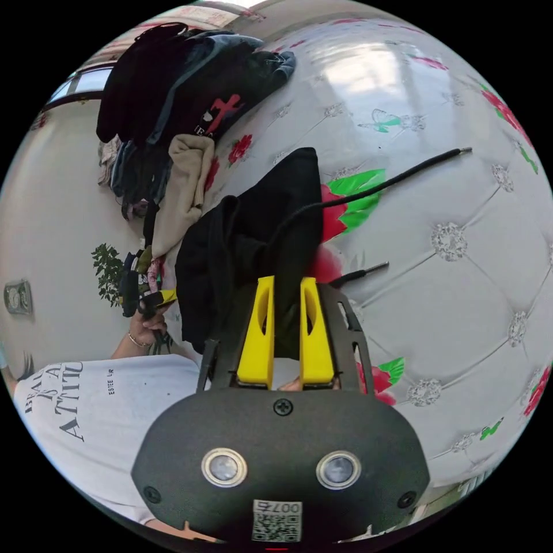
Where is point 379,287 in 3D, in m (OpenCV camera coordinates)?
(0.091, 0.005, 0.126)

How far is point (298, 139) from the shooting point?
18.4 centimetres

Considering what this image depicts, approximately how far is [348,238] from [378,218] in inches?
1.38

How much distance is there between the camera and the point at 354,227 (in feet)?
0.46

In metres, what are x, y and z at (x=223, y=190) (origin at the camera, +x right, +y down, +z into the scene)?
(-0.121, -0.200, 0.313)

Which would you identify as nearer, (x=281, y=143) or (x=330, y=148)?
(x=330, y=148)

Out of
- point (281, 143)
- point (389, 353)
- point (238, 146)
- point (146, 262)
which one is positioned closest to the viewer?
point (389, 353)

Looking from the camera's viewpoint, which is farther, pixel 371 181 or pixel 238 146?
pixel 238 146

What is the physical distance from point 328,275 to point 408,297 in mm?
79

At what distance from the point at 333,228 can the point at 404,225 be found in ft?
0.23

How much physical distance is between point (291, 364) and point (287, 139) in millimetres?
329

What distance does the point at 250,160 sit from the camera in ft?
0.83

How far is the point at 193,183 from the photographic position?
0.36m

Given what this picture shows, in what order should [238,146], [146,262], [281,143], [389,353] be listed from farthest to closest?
[146,262], [238,146], [281,143], [389,353]

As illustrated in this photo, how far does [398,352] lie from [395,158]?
18.7 centimetres

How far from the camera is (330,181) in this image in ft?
0.51

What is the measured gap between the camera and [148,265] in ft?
2.13

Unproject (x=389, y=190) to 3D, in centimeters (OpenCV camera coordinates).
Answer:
(10.5, -8.5, 11.6)

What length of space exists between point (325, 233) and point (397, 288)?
0.09 m

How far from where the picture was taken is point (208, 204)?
0.36 meters

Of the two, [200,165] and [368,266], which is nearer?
[368,266]

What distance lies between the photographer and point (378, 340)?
0.12 meters

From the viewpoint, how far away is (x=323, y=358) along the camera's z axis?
6.4 centimetres
